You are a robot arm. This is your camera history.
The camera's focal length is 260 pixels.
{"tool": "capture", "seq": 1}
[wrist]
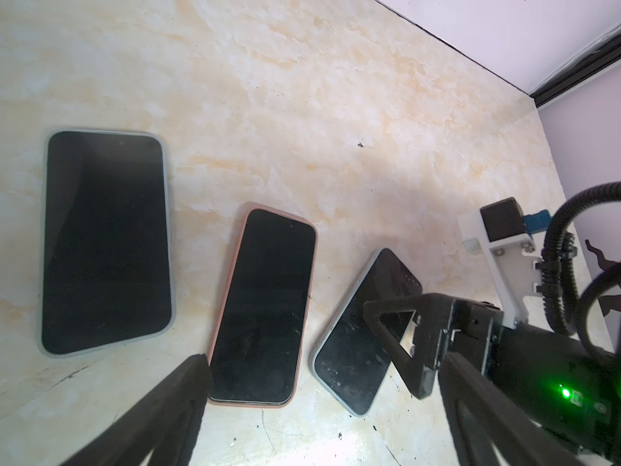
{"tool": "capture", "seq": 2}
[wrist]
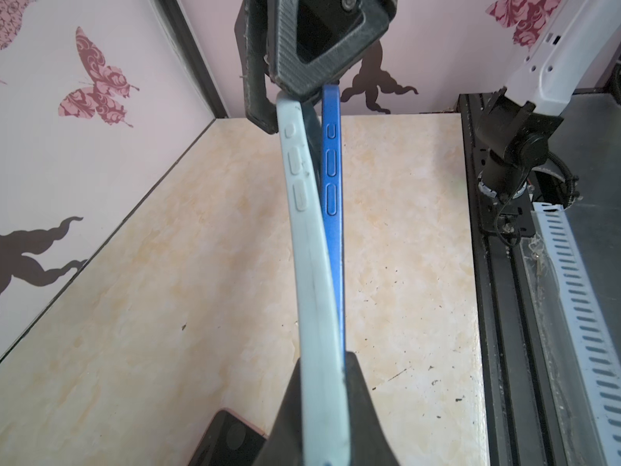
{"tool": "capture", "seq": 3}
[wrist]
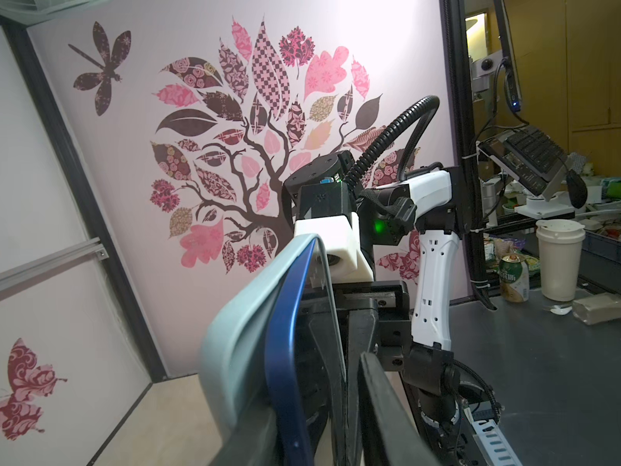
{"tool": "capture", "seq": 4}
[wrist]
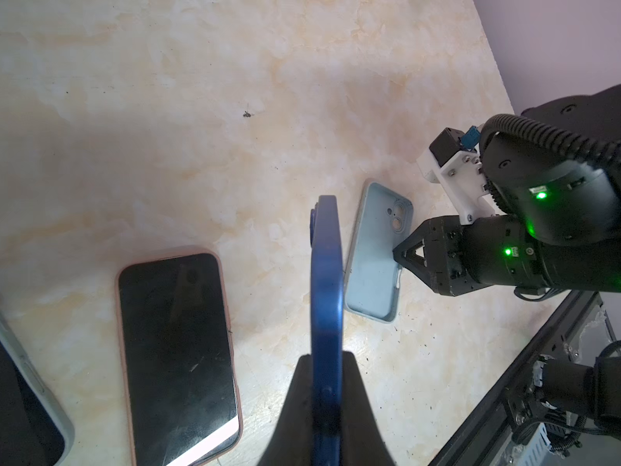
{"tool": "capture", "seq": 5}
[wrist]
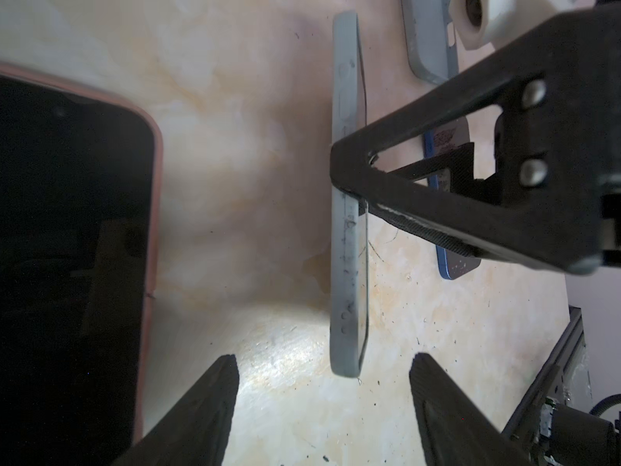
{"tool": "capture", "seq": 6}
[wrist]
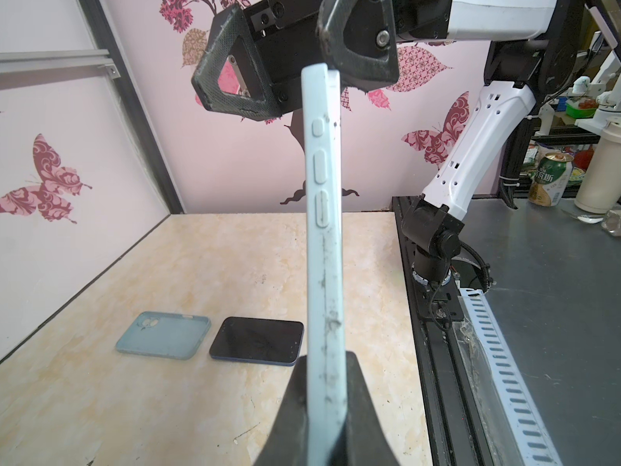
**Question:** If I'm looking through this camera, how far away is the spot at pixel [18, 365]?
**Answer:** roughly 18.9 inches

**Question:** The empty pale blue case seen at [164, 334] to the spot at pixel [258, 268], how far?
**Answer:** roughly 8.1 inches

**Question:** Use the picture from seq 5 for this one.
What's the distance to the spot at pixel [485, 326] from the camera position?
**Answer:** roughly 10.9 inches

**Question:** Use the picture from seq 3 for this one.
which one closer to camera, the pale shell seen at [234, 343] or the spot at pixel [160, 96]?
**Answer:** the pale shell seen at [234, 343]

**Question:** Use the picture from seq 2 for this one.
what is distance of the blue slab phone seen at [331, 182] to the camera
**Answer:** roughly 3.6 inches

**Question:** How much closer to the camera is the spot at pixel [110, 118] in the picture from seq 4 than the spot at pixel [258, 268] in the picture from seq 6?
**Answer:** 14.8 inches

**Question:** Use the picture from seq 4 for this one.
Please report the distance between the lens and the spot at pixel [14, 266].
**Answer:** roughly 7.4 inches

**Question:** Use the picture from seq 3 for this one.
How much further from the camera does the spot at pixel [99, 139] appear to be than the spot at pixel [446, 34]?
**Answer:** roughly 5.0 inches

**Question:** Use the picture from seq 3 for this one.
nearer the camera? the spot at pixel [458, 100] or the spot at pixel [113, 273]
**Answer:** the spot at pixel [458, 100]

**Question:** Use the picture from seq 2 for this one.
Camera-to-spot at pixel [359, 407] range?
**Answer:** roughly 2.5 inches

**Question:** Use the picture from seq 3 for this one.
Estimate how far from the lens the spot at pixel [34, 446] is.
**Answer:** roughly 22.7 inches

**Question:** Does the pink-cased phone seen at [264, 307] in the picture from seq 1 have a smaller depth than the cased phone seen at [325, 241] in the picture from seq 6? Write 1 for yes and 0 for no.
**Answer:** 0

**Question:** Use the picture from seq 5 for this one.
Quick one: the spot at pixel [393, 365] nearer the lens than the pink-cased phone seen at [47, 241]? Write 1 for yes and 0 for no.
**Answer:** 0

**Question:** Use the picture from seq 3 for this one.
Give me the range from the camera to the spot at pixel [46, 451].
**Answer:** roughly 23.3 inches

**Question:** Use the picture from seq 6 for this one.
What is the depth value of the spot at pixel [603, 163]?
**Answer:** roughly 20.8 inches

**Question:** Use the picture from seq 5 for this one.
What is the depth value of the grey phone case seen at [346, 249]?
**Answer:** roughly 3.9 inches

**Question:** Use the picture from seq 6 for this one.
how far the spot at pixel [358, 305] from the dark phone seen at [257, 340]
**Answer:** roughly 7.2 inches

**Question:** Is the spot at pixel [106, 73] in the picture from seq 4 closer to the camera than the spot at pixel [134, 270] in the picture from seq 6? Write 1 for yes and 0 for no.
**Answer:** 1

